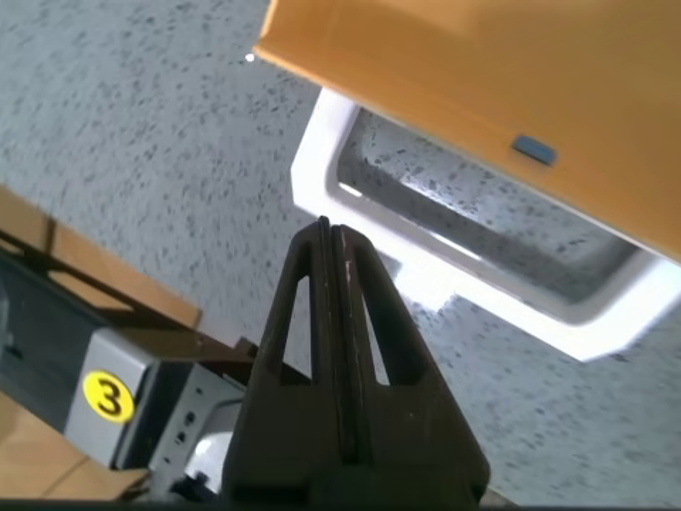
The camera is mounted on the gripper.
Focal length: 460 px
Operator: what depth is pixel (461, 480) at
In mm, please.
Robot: 62
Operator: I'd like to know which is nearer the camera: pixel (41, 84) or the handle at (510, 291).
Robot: handle at (510, 291)
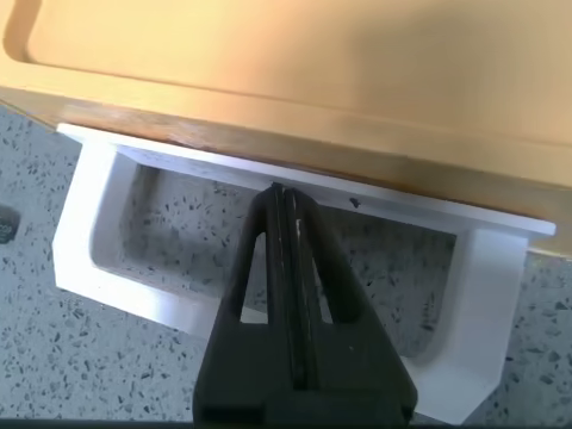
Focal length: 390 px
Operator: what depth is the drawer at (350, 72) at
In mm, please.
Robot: 92
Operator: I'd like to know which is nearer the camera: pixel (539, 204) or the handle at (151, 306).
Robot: pixel (539, 204)
